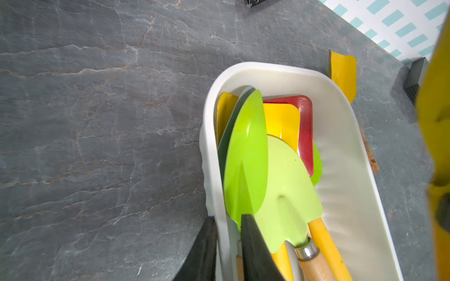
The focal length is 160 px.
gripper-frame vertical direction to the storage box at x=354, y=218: down
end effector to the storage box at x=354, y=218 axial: 0.06 m
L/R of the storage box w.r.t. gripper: right
